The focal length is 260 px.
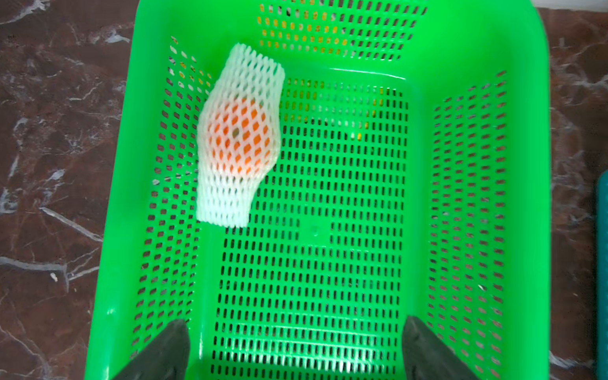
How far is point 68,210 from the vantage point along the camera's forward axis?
0.811 feet

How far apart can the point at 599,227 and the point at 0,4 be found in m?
0.644

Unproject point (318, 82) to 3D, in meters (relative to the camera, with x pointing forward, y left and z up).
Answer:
(0.261, -0.014, 0.100)

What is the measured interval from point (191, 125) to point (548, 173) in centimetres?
24.6

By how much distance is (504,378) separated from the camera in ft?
0.559

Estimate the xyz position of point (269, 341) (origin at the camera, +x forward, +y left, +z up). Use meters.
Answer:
(0.243, 0.032, -0.128)

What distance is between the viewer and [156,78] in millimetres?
165

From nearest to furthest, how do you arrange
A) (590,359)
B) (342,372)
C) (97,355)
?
1. (97,355)
2. (342,372)
3. (590,359)

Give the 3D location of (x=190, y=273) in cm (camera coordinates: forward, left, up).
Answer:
(22.4, 9.7, -6.6)

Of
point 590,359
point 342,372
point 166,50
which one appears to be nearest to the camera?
point 166,50

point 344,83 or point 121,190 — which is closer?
point 121,190

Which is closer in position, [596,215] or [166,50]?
[166,50]

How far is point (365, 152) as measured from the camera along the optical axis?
10.29 inches

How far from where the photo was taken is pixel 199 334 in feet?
0.779

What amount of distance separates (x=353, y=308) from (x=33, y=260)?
11.90 inches

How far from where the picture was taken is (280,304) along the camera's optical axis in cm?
24.5

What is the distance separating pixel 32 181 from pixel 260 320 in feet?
0.831

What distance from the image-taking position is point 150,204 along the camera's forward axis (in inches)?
6.81

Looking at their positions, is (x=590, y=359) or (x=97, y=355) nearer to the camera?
(x=97, y=355)

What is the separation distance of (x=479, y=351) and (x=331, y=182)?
0.159m

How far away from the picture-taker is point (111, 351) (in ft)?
0.487

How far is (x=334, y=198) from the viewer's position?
0.850 ft

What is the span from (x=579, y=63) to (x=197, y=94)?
15.62 inches
